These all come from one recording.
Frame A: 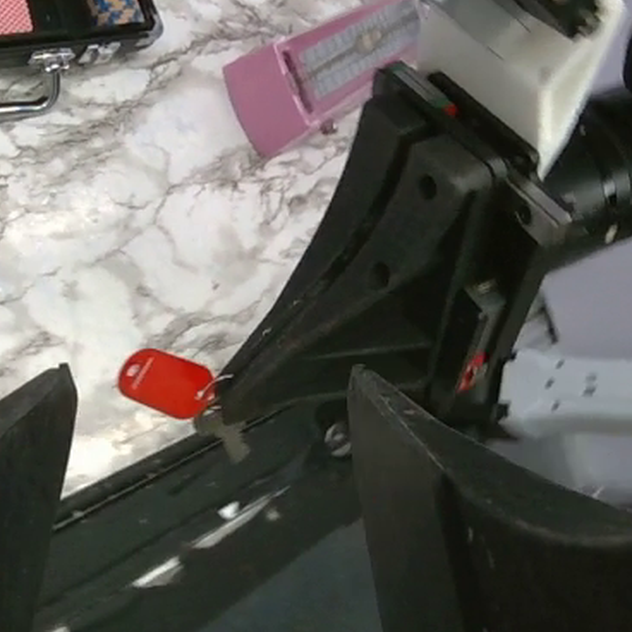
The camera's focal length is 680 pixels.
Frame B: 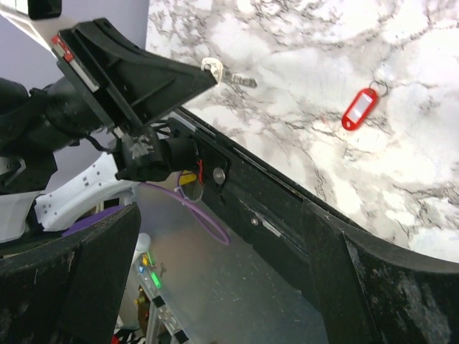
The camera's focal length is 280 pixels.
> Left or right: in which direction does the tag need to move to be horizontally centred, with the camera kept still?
left
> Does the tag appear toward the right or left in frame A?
left
